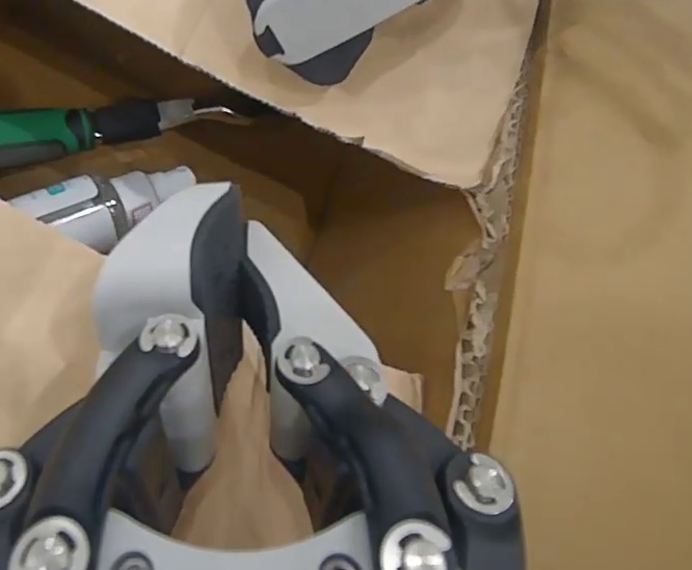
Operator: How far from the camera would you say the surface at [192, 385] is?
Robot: 9cm
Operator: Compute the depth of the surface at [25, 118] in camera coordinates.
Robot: 22cm
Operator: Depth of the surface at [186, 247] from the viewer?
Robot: 10cm
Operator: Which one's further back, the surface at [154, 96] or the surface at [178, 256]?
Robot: the surface at [154, 96]
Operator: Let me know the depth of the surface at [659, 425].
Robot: 13cm
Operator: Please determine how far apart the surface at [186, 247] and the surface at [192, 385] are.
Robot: 3cm
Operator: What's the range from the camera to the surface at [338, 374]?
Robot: 9cm
